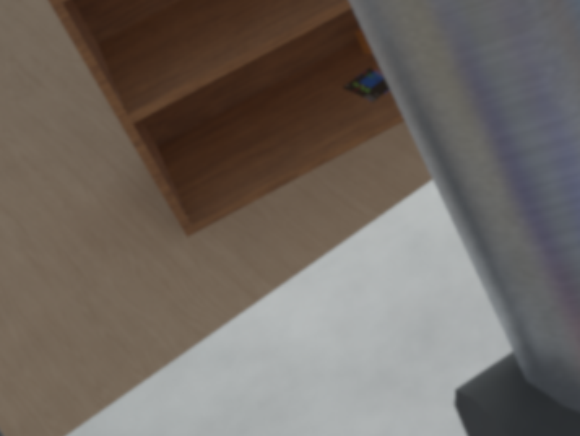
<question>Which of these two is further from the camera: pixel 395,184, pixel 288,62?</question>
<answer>Pixel 288,62</answer>
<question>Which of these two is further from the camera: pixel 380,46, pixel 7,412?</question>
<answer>Pixel 7,412</answer>
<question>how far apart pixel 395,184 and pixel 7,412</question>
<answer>0.57 m</answer>
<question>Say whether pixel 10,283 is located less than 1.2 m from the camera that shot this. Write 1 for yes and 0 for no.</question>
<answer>0</answer>
